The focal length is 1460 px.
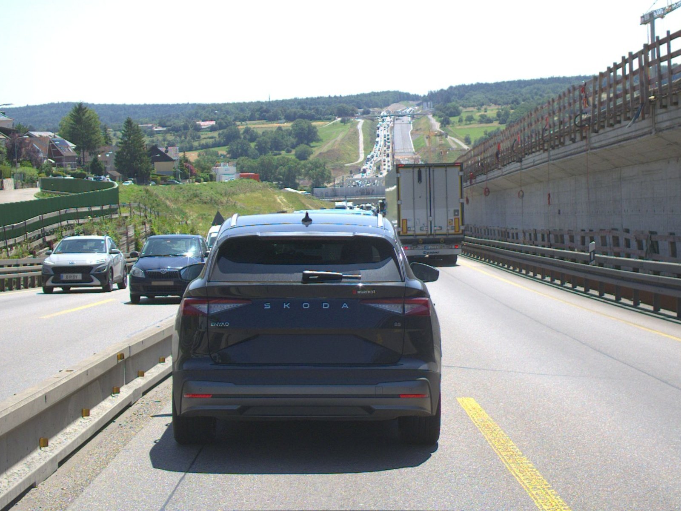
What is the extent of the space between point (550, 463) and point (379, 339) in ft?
4.93

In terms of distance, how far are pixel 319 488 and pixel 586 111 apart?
42698 mm

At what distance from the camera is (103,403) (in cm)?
1090

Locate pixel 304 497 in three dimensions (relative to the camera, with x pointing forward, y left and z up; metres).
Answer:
(8.23, 0.20, -1.35)

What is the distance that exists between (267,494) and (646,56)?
33.3m

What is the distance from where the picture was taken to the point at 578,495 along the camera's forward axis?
8.35 meters

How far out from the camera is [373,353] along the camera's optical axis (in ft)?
29.5

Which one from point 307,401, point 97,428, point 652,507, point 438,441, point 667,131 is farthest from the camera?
point 667,131

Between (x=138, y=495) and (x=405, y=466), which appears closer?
(x=138, y=495)

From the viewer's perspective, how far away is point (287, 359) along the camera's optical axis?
8.90 m

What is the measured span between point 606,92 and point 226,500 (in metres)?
39.7

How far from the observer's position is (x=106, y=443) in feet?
33.3

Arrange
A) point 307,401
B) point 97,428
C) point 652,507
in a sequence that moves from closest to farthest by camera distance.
1. point 652,507
2. point 307,401
3. point 97,428

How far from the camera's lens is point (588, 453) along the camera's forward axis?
9856mm

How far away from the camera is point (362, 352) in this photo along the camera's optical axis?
8.93m

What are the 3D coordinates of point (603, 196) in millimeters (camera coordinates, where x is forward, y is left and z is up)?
(54852, -9887, 2200)

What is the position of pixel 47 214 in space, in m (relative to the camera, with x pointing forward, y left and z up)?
(51.94, 10.44, 1.44)

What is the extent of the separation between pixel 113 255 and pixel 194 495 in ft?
102

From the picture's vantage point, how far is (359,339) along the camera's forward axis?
8896 mm

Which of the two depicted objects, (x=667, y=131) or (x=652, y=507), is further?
(x=667, y=131)

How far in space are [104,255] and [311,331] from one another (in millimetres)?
30877

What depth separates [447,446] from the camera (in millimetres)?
9561

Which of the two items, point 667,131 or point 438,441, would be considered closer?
point 438,441
